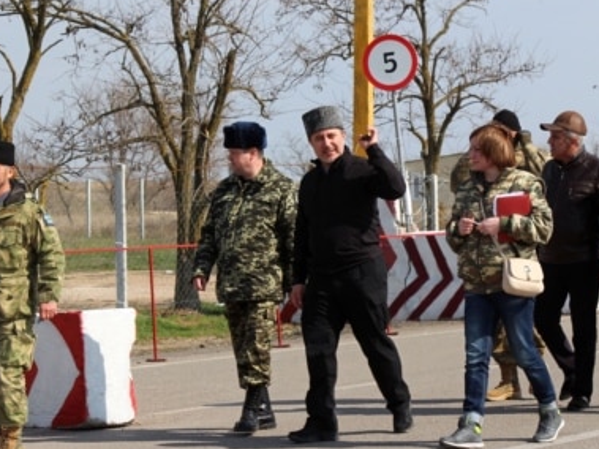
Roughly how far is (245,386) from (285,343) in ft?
23.2

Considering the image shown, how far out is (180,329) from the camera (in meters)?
18.1

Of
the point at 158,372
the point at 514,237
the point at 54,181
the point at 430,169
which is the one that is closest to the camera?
the point at 514,237

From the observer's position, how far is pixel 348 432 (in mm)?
9594

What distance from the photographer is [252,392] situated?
31.6 feet

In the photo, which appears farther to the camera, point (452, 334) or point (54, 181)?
point (54, 181)

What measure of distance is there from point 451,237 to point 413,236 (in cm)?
1002

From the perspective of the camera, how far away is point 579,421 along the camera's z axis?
9629 mm

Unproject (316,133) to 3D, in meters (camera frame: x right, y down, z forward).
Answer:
(0.10, -0.53, 9.23)

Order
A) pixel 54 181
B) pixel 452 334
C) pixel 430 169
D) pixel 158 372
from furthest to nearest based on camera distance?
pixel 430 169 > pixel 54 181 > pixel 452 334 > pixel 158 372

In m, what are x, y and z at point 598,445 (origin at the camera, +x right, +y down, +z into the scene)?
(1.65, 1.22, 8.71)

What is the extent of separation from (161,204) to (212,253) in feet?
60.9

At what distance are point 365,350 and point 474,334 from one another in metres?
0.84

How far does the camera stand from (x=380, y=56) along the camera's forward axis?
52.0ft

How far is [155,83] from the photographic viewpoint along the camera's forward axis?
67.4ft

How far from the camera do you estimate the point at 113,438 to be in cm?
983

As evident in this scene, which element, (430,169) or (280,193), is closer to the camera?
(280,193)

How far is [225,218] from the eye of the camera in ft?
31.6

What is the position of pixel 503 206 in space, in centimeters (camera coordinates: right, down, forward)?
(112, -10, 869)

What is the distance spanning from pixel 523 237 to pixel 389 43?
743 cm

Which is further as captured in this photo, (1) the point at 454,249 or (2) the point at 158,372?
(2) the point at 158,372

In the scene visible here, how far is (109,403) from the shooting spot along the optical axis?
10.2m

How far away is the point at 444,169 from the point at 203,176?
1481 cm
